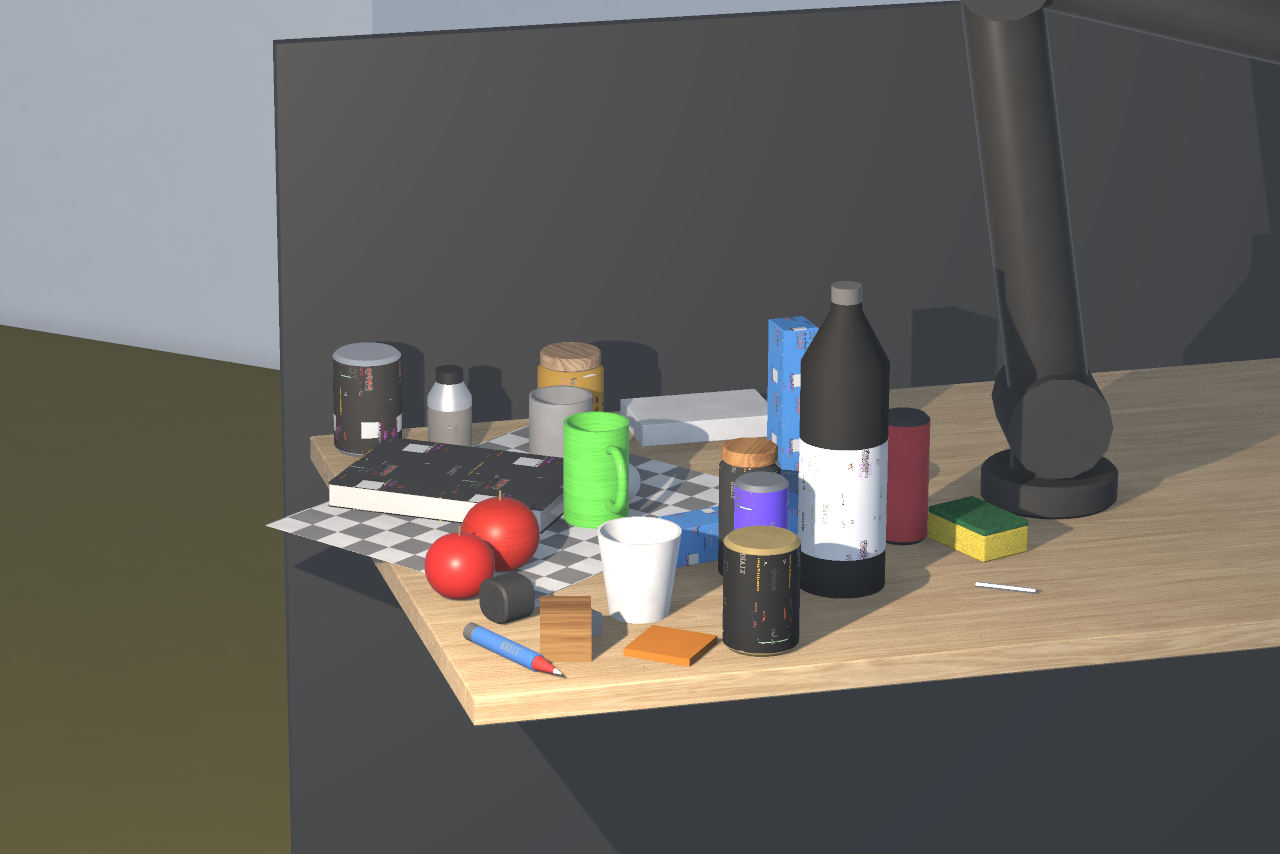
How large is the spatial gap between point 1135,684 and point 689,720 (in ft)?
1.840

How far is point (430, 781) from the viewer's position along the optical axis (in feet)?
16.720

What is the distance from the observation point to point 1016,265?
177.74 inches

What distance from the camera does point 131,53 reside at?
24.733ft

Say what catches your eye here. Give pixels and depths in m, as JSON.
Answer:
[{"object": "box", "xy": [696, 417], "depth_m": 4.806}, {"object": "mug", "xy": [596, 468], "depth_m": 4.515}]

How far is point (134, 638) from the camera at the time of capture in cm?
637.3

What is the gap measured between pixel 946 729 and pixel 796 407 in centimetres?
76.3

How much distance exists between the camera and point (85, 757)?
5.951 metres

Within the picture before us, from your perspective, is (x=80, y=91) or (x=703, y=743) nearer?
(x=703, y=743)

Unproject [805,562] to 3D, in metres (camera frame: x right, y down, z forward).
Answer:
(0.164, 0.135, 4.356)

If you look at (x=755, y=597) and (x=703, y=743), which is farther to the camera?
(x=703, y=743)

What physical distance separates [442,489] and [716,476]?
0.313 m

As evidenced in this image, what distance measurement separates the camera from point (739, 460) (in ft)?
14.241

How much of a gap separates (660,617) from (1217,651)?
0.546m

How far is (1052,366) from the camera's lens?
4.545 meters

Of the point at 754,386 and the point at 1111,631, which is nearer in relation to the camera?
the point at 1111,631

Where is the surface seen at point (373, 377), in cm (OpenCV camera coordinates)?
(-28.7, -5.3, 471.8)

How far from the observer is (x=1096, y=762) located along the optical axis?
532.3 centimetres
